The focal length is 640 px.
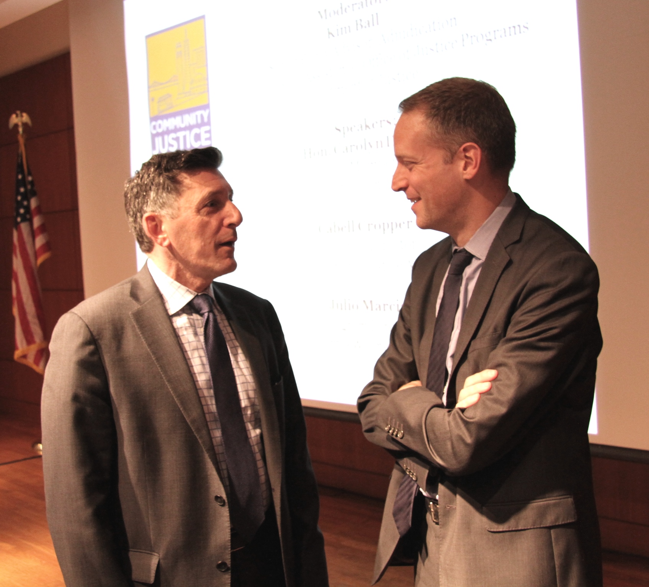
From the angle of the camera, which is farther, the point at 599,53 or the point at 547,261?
the point at 599,53

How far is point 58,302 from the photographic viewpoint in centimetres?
654

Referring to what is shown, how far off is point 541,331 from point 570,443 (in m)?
0.26

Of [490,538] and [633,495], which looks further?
[633,495]

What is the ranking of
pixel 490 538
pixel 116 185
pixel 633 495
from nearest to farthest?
pixel 490 538, pixel 633 495, pixel 116 185

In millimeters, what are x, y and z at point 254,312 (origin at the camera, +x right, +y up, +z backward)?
(-206, -56, -1864)

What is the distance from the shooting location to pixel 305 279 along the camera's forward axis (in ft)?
12.0

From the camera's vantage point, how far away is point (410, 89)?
3.09 metres

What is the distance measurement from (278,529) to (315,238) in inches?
85.3

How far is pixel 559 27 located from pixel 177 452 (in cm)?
224

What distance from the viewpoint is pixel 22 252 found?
5.74 metres

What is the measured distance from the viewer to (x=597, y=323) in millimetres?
1393

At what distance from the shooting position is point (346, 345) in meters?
3.48

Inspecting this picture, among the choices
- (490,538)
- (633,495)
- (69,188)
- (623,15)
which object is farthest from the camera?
(69,188)

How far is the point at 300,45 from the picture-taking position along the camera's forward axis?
3531mm

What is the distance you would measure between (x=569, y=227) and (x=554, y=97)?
54cm

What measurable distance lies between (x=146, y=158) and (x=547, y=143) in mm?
2833

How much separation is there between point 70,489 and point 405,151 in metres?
1.10

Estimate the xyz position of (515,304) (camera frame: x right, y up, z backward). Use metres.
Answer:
(0.40, -0.02, -1.35)

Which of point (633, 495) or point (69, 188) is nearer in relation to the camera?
point (633, 495)

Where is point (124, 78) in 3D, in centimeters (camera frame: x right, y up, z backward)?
(-144, 155, -459)

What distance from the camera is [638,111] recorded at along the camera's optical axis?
2506 millimetres

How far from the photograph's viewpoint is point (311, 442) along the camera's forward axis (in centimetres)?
436
